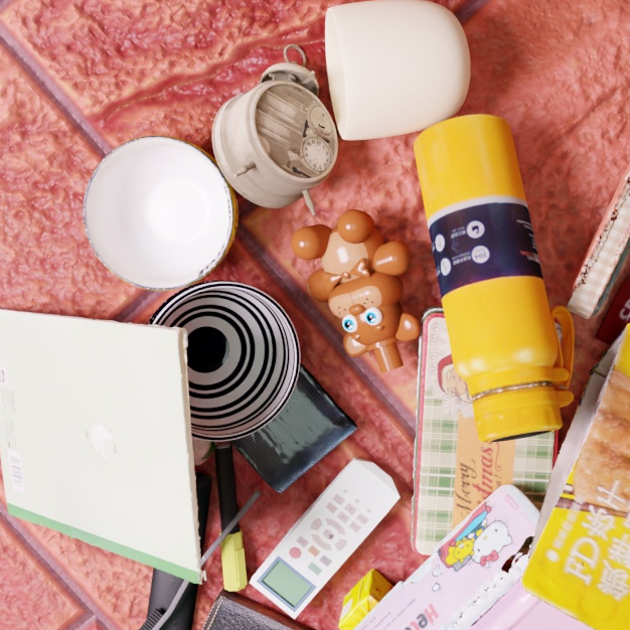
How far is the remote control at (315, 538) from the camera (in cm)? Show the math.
Edges: (383, 469), (268, 599)
Actual size across the line of sight ≈ 14.5 cm
Size in the image = √((383 - 268)² + (599 - 469)²) = 174 px
Focal length ≈ 920 px
Distance from the camera = focal length × actual size / size in the image = 920 × 14.5 / 174 = 76.7 cm
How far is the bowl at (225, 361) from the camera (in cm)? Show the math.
Edges: (204, 282), (259, 429)
Actual size across the line of sight ≈ 12.1 cm
Size in the image = √((259 - 204)² + (429 - 282)²) = 157 px
Distance from the camera = focal length × actual size / size in the image = 920 × 12.1 / 157 = 70.9 cm
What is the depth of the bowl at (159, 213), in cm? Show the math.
Edges: (159, 136), (159, 290)
Actual size across the line of sight ≈ 12.1 cm
Size in the image = 290 - 136 = 154 px
Distance from the camera = focal length × actual size / size in the image = 920 × 12.1 / 154 = 72.3 cm
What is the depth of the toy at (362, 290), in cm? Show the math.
Edges: (342, 214), (401, 367)
Actual size across the line of sight ≈ 12.8 cm
Size in the image = √((401 - 342)² + (367 - 214)²) = 164 px
Distance from the camera = focal length × actual size / size in the image = 920 × 12.8 / 164 = 71.8 cm
